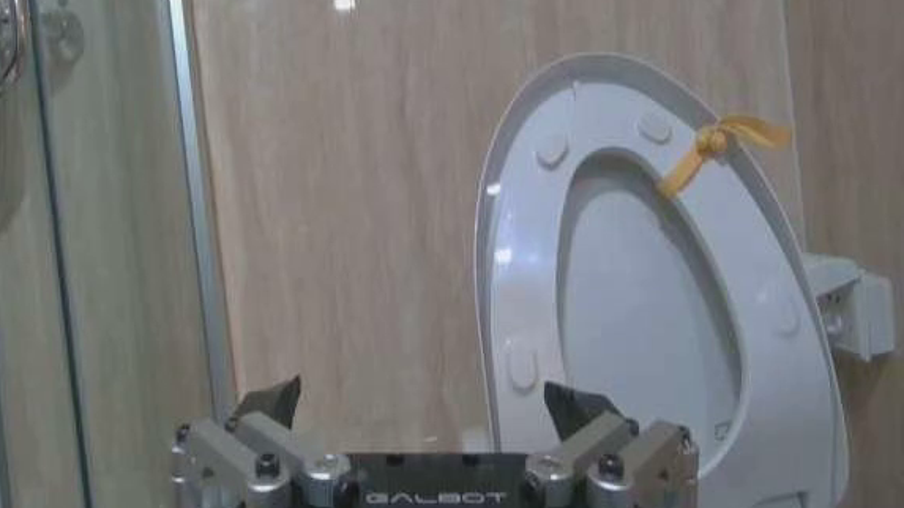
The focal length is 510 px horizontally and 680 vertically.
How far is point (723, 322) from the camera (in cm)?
60.7
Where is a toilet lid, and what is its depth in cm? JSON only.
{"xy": [671, 306], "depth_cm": 64.1}
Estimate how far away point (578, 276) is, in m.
0.654
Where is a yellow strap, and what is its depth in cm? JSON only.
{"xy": [754, 131], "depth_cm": 61.3}
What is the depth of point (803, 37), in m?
0.900
